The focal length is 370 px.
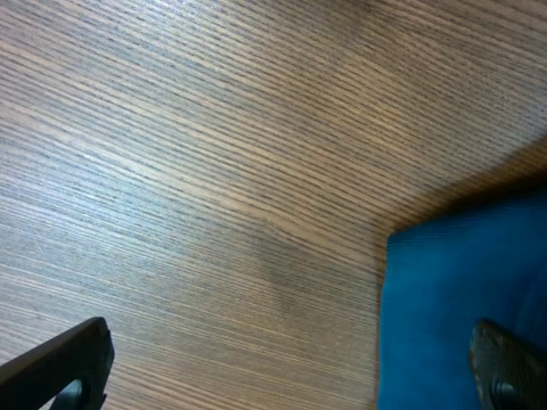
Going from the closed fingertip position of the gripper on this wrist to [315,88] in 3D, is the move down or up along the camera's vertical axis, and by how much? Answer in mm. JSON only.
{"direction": "up", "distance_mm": 78}

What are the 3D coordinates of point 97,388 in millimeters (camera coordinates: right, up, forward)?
(-43, -45, 91)

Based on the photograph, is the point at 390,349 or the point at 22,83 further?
the point at 390,349

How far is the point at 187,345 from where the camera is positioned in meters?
0.211

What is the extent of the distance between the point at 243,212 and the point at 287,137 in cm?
4.1

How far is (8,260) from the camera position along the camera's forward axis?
0.640 ft

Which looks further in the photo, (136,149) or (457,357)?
(457,357)

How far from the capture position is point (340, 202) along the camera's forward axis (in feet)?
0.528

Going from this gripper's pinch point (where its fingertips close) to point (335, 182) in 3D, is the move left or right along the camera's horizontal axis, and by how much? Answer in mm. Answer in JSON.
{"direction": "right", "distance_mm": 22}

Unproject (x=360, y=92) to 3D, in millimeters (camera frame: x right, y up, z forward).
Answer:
(33, 43, 139)

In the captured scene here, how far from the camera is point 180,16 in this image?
5.28 inches

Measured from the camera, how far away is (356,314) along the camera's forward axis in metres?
0.189

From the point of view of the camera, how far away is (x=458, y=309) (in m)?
0.176

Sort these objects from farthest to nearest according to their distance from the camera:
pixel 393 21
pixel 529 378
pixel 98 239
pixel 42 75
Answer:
pixel 98 239, pixel 42 75, pixel 393 21, pixel 529 378

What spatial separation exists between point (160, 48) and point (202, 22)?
0.75 inches

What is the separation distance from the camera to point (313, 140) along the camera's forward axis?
15.0 centimetres

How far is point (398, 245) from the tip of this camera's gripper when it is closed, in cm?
8.8

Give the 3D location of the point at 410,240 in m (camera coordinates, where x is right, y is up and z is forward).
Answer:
(0.061, -0.016, 0.162)

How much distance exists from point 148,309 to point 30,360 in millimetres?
133

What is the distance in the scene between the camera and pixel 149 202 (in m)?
0.171

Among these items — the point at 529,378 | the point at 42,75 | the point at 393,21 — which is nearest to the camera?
the point at 529,378

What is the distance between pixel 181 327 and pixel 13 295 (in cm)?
9.2

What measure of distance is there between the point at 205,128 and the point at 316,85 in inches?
1.87

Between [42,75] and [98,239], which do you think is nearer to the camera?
[42,75]

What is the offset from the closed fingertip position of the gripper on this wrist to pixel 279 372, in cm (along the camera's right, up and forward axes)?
(0.0, -6.4, 12.0)

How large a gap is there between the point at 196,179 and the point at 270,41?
0.065 m

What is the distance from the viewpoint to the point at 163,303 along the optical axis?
19.8cm
